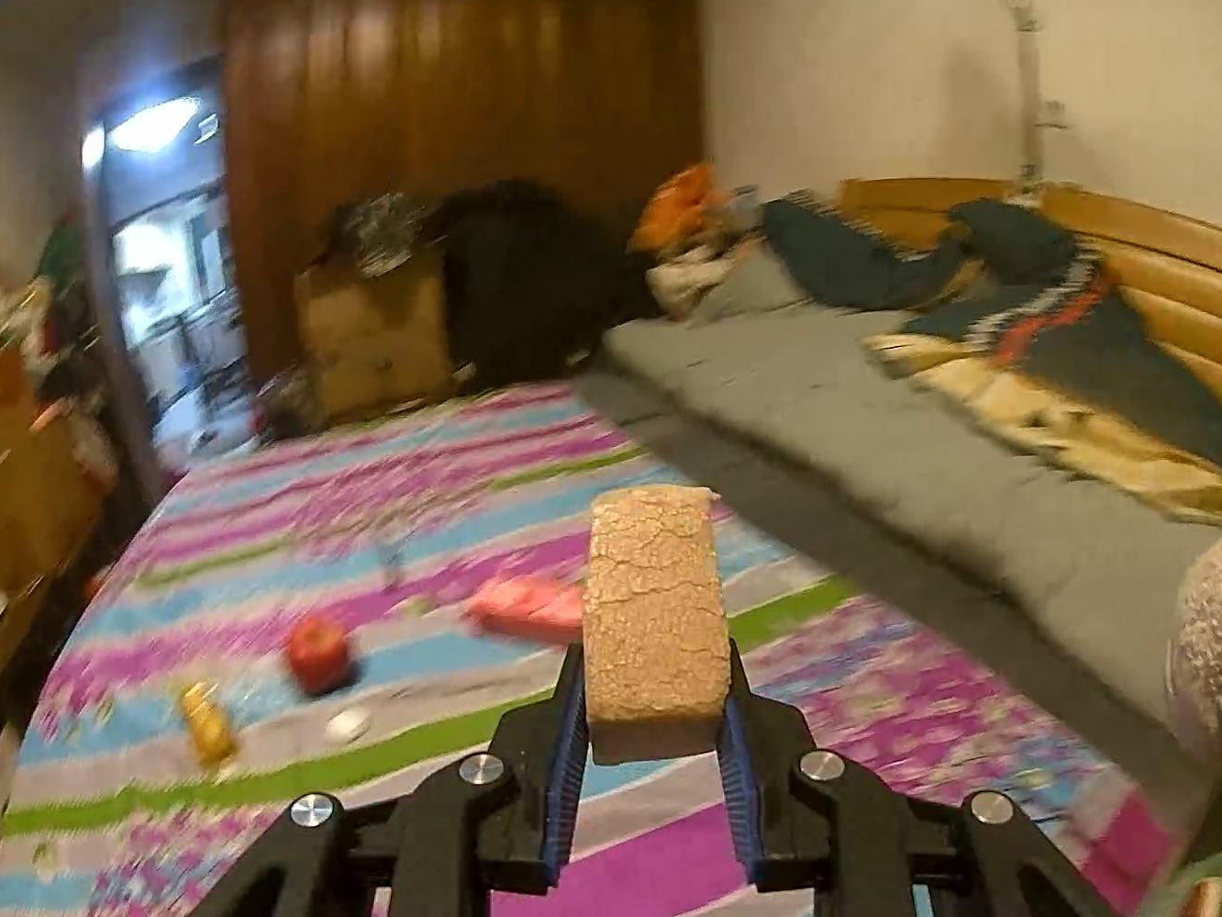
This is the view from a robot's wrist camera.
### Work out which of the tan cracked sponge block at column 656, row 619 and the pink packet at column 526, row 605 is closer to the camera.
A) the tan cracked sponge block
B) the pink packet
A

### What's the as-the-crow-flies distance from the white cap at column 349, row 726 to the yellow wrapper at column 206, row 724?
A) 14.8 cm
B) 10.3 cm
A

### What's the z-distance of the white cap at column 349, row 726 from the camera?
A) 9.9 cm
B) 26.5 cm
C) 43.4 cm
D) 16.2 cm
C

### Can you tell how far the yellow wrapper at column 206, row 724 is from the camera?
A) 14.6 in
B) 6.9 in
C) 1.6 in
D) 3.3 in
A

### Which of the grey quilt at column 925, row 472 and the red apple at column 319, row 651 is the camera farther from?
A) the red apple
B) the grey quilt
B

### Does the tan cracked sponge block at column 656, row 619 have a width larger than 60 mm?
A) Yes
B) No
B

